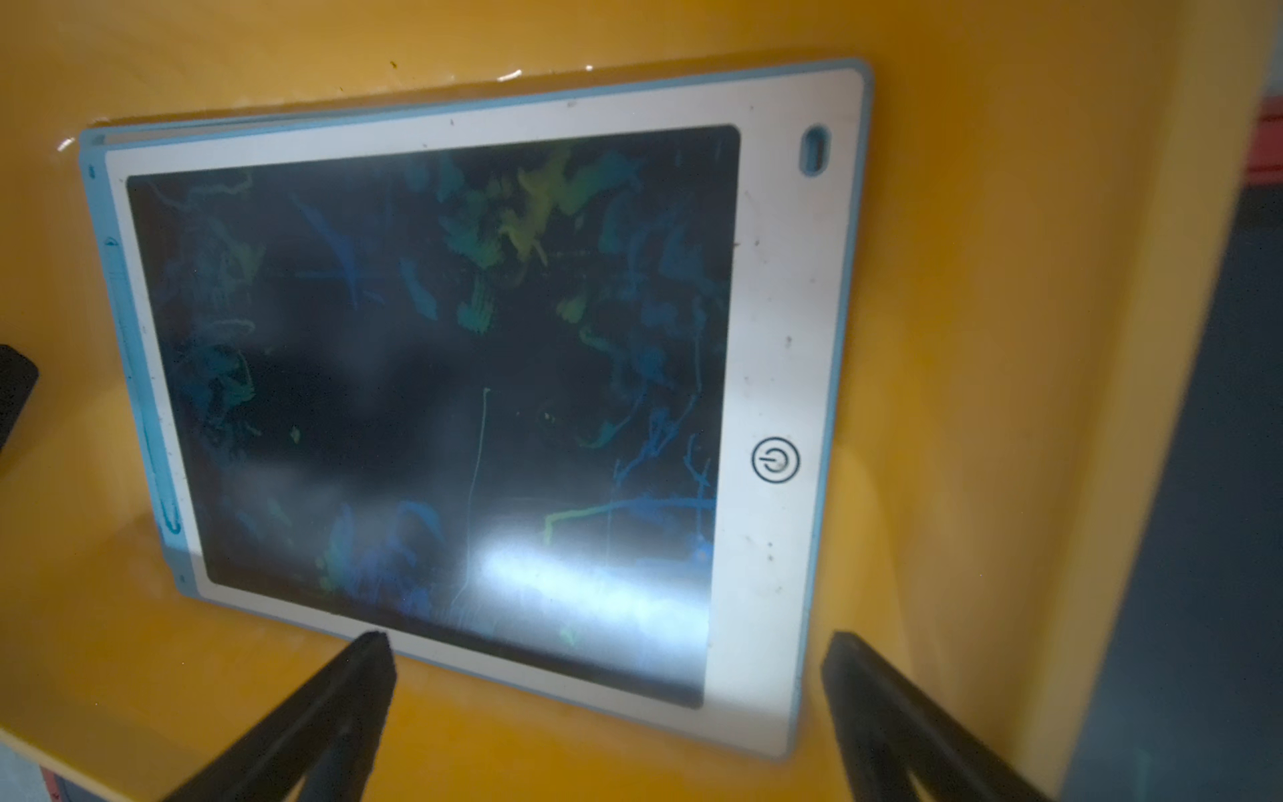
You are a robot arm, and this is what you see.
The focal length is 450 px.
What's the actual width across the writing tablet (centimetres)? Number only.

15.8

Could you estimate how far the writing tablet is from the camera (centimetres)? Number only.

12.9

